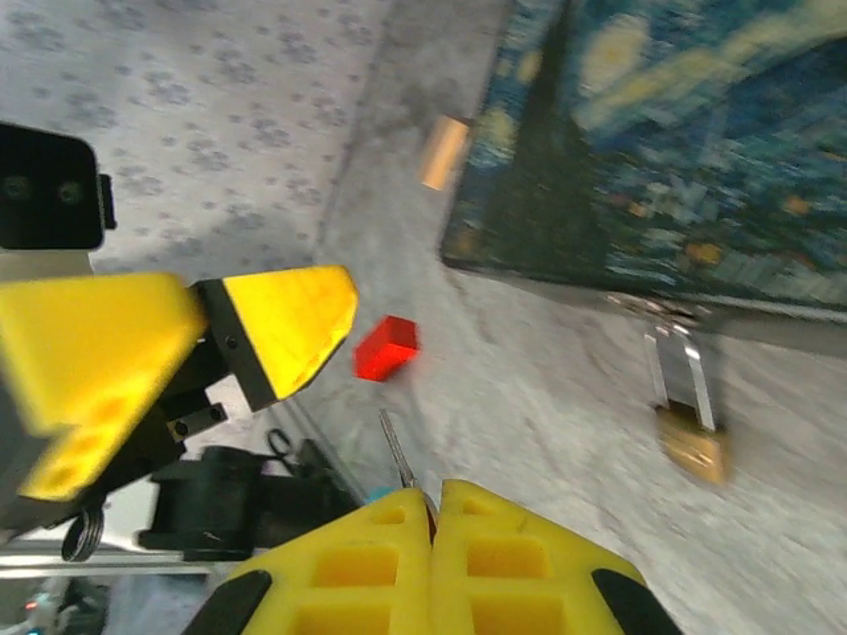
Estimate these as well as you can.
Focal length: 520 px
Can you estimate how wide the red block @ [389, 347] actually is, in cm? The red block @ [389, 347]: about 3.6 cm.
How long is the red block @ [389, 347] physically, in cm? It's 6.6 cm long.
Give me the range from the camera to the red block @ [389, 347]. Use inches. Roughly 16.2 in from the viewpoint.
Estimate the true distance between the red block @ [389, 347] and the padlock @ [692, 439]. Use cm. It comes to 25.2 cm.
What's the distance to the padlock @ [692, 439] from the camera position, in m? Close to 0.199 m.
